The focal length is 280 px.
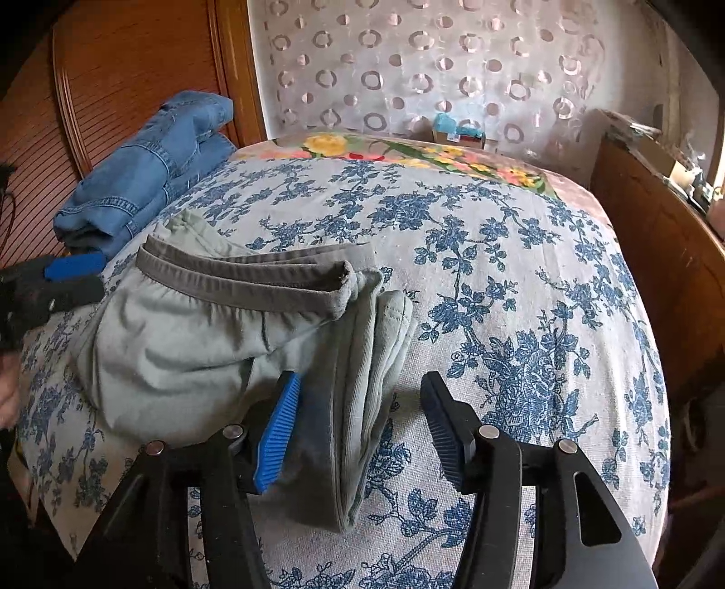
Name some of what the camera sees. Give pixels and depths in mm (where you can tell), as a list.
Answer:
- wooden headboard (113, 91)
- wooden cabinet (656, 253)
- floral blanket (453, 158): 928 mm
- grey-green pants (190, 344): 128 mm
- bed (520, 281): 179 mm

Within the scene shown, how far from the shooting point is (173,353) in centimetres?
12.3

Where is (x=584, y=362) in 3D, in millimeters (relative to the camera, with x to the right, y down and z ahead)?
(142, 30, 135)

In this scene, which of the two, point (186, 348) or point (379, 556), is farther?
point (186, 348)

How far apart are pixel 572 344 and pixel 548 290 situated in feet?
0.156

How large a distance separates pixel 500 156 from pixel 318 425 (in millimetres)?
1319

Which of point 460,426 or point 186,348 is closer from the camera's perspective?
point 460,426

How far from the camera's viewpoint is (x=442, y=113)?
1418 millimetres

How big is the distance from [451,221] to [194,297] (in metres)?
0.205

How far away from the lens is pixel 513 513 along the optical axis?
0.045 metres

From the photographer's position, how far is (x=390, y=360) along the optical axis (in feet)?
0.440

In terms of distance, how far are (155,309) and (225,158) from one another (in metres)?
0.353

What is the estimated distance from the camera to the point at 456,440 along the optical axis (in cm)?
7.6

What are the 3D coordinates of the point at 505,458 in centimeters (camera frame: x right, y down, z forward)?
(4.0, 4.0, 6.3)

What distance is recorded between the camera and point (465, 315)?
16.1cm

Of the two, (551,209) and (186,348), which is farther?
(551,209)

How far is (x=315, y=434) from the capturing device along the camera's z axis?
10.9 cm

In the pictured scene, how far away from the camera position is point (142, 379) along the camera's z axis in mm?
112
